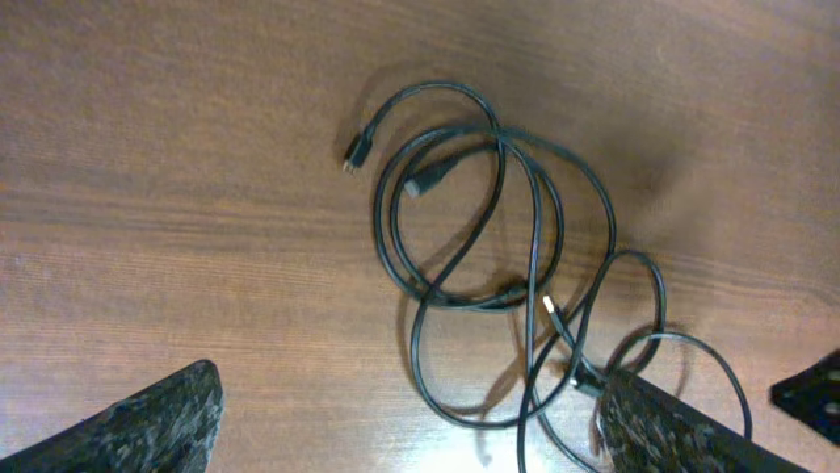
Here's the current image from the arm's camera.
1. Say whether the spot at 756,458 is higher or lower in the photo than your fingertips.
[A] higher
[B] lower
[B] lower
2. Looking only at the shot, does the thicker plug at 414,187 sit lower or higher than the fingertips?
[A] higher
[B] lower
[A] higher
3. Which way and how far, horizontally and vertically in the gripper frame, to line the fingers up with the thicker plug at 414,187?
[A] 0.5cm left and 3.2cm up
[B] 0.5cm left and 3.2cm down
[B] 0.5cm left and 3.2cm down
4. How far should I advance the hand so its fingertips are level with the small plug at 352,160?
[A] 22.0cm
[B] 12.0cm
[A] 22.0cm
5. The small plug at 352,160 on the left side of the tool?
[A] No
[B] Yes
[B] Yes
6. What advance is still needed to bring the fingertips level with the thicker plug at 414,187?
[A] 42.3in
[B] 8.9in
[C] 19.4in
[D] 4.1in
[B] 8.9in
